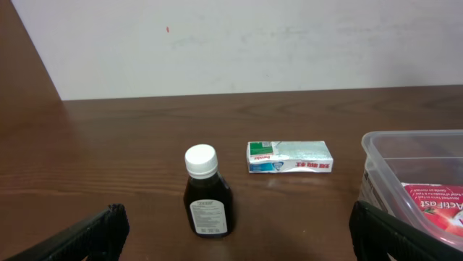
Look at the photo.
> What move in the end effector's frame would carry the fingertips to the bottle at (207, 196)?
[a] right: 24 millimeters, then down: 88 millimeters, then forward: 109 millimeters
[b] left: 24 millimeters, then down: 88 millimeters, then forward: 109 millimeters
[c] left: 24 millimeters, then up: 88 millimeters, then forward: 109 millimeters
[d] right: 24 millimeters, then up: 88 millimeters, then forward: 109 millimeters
b
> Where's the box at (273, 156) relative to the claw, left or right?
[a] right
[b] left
a
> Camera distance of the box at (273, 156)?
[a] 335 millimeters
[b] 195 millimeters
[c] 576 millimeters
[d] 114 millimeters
a
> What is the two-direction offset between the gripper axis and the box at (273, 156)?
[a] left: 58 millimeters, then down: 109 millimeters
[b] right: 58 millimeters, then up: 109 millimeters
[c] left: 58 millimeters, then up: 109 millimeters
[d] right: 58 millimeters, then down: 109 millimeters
d
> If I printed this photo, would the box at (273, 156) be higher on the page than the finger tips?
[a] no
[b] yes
b
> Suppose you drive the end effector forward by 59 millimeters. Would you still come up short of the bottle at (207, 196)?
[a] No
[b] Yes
b
